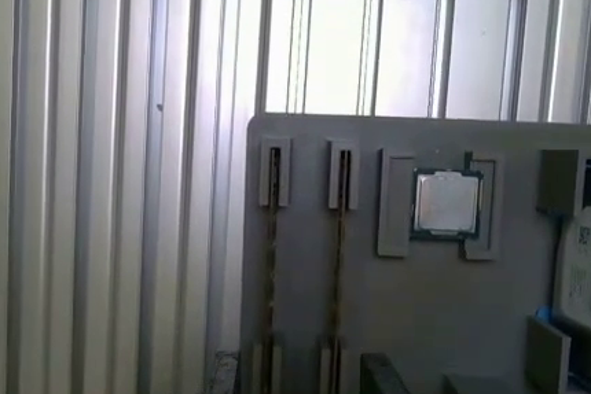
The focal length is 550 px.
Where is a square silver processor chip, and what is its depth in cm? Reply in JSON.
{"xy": [447, 194], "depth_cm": 28.3}
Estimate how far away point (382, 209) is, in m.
0.29
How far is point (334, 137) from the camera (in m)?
0.29
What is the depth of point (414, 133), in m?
0.29
